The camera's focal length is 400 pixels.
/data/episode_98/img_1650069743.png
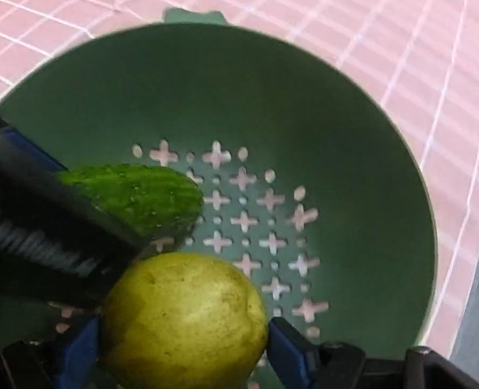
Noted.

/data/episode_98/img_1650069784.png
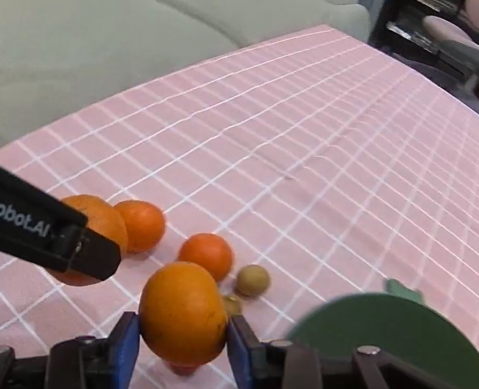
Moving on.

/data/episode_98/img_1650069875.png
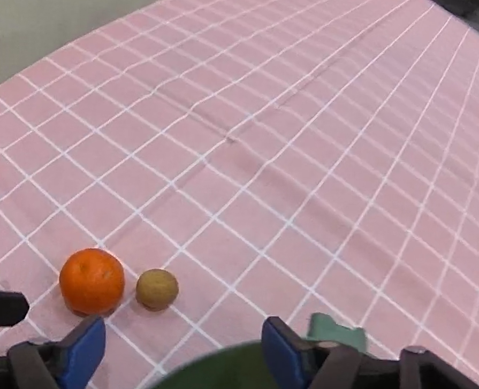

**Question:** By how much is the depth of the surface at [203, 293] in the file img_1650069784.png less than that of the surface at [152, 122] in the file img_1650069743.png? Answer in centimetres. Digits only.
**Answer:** 8.9

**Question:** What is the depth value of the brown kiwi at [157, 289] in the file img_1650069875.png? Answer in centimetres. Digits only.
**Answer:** 24.6

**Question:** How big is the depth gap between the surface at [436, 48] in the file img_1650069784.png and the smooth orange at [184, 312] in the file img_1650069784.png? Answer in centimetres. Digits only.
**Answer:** 215.4

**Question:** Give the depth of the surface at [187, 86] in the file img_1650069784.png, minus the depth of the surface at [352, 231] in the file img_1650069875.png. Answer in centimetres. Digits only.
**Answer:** 22.6

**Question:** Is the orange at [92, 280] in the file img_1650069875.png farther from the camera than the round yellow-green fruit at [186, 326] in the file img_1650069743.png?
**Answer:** yep

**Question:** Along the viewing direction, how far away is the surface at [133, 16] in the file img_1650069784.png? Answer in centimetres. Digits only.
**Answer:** 72.4

